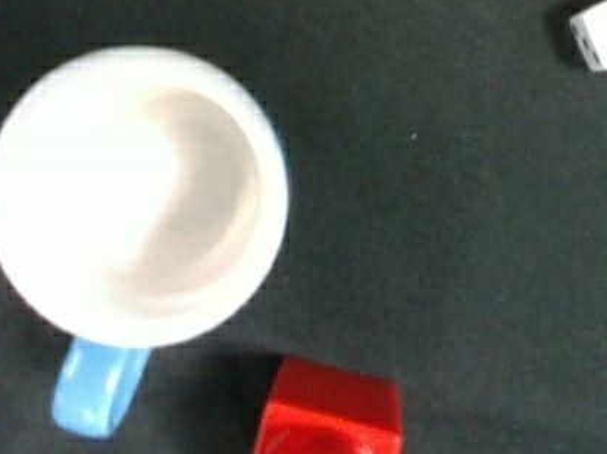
(1) How far is it from the small red block seen at (331, 413) over to the blue-handled white cup seen at (135, 197)? Use a full sentence.
Solution: The distance of the small red block seen at (331, 413) from the blue-handled white cup seen at (135, 197) is about 7.2cm.
(2) Please check if the blue-handled white cup seen at (135, 197)'s width goes beyond 10cm. (Y/N)
Solution: N
(3) At what distance from the camera does the small red block seen at (331, 413) appear? Use a full sentence.
Solution: The small red block seen at (331, 413) lies at roughly 20.3cm from the camera.
